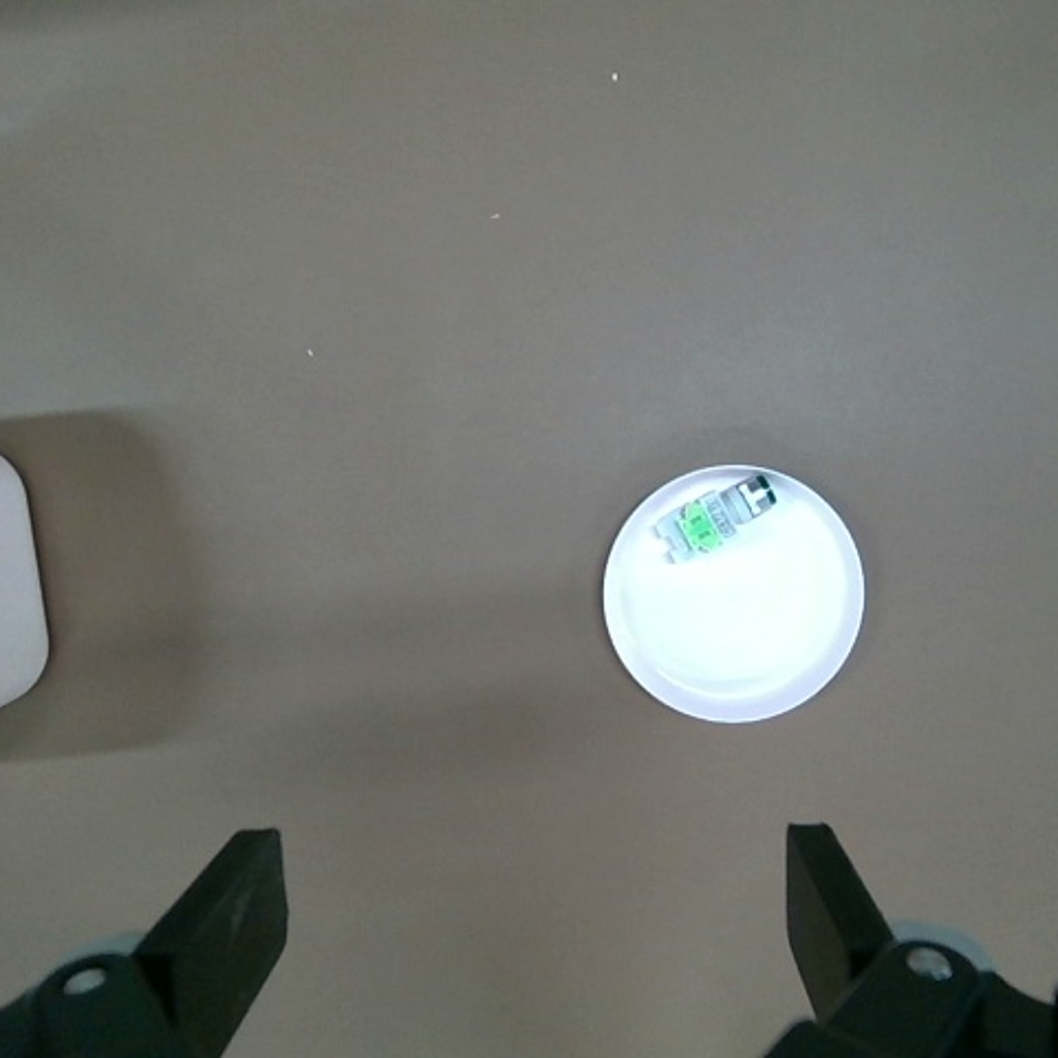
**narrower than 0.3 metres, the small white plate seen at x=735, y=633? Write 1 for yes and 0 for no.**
1

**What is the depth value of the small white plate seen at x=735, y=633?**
around 0.62 metres

